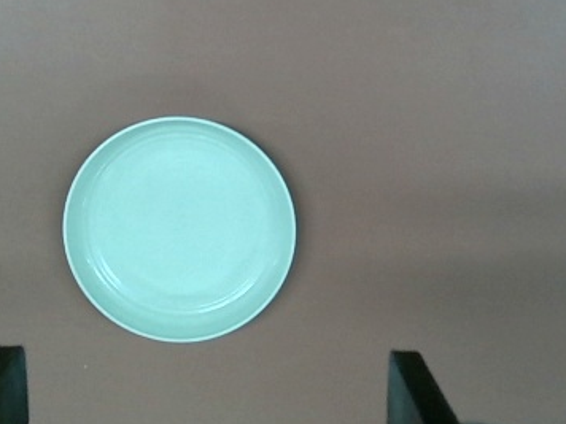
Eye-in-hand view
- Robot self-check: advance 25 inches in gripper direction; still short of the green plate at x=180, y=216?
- no
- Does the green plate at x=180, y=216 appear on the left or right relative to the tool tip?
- left
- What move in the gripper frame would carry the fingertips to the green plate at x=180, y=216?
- left 2.0 inches, then down 2.0 inches, then forward 14.9 inches
